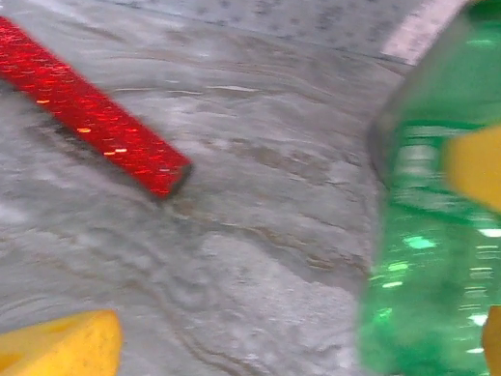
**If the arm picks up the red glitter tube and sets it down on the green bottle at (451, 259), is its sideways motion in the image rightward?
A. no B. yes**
B

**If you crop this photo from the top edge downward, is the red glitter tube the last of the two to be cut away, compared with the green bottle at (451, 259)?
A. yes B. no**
B

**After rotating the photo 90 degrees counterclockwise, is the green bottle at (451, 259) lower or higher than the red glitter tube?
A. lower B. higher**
B

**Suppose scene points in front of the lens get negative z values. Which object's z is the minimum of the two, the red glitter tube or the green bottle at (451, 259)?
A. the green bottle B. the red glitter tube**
B

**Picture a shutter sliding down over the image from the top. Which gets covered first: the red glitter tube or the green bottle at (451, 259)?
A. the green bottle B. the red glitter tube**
B

